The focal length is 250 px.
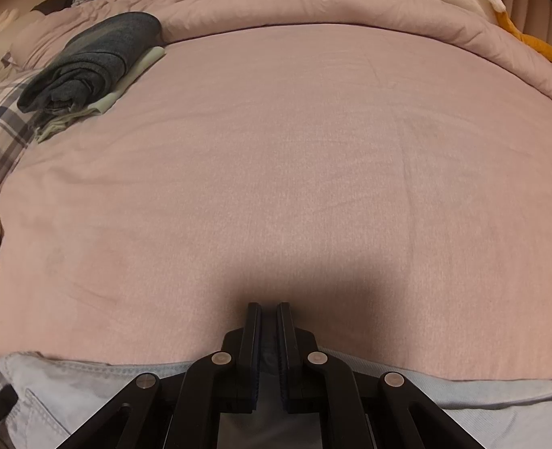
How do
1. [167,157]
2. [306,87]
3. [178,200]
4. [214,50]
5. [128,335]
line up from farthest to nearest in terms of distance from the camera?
[214,50] > [306,87] > [167,157] > [178,200] > [128,335]

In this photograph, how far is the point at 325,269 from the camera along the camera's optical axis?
4.63 inches

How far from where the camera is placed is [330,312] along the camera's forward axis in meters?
0.107

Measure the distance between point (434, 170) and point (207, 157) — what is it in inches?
6.20

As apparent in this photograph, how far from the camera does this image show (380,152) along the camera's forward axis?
151 millimetres

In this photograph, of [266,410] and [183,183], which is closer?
[266,410]

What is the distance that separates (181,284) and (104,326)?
0.061 metres

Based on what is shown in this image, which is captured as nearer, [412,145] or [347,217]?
[347,217]

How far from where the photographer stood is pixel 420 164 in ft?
0.471

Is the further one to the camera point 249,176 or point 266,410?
point 249,176

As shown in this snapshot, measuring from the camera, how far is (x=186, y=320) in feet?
0.369

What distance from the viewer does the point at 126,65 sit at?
26.4cm

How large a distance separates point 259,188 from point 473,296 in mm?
139

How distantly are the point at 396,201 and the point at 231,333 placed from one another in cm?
11.2

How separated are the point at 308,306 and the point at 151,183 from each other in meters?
0.138

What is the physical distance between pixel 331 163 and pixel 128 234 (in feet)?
0.461

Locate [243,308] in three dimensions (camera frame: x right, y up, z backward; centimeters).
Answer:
(-1.5, -4.0, -11.3)

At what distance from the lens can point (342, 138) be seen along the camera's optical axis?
161mm

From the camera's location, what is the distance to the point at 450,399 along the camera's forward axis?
7.2 cm

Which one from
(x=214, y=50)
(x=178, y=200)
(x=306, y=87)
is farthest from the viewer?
(x=214, y=50)

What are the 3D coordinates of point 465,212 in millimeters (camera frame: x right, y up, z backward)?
(119, 11, -122)

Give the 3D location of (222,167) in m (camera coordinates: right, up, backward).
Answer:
(-0.035, 0.038, -0.160)

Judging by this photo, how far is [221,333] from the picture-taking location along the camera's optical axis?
107mm
